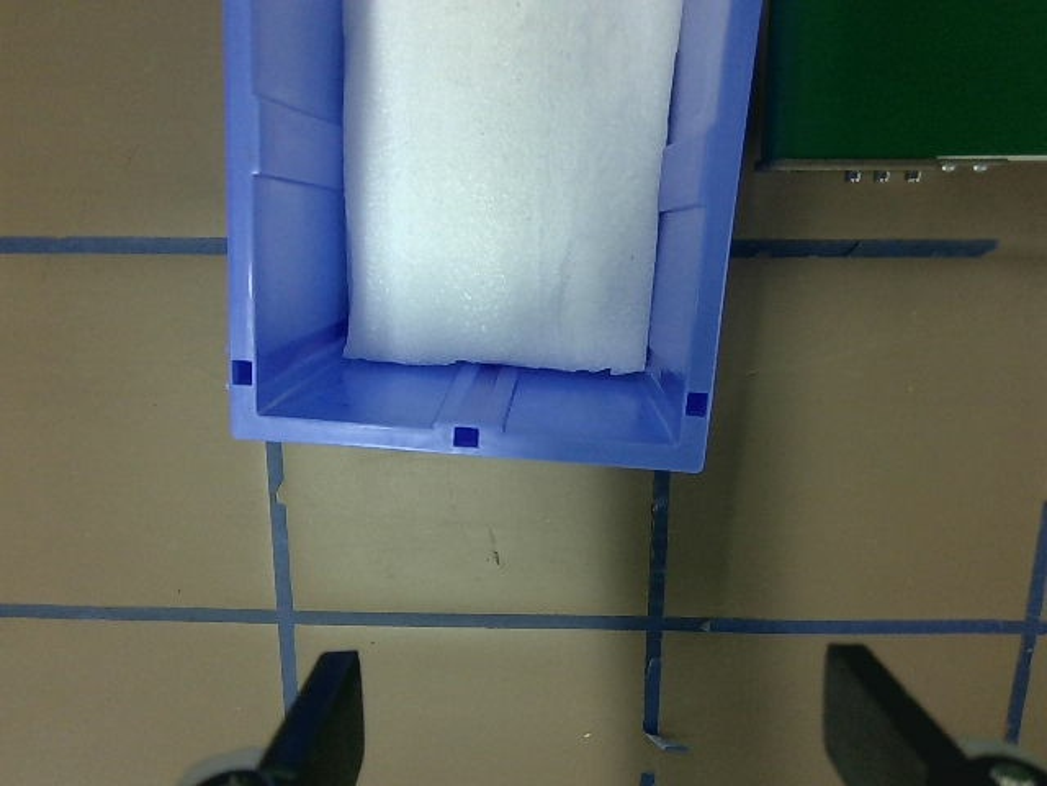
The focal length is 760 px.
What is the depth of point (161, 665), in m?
0.502
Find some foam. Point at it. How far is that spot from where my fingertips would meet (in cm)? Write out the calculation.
Where the fingertips would meet: pixel (586, 668), depth ~ 16.0 cm
Foam: pixel (507, 118), depth ~ 38.2 cm
Forward = object depth - fingertip depth = 38.2 - 16.0 = 22.2 cm
Right of the fingertips ~ -2.2 cm
Down from the fingertips ~ -19.7 cm
Straight-line distance = sqrt(forward**2 + right**2 + down**2) = sqrt(22.2**2 + (-2.2)**2 + (-19.7)**2) = 29.8 cm
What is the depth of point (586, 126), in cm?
38.2
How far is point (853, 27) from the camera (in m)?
0.341
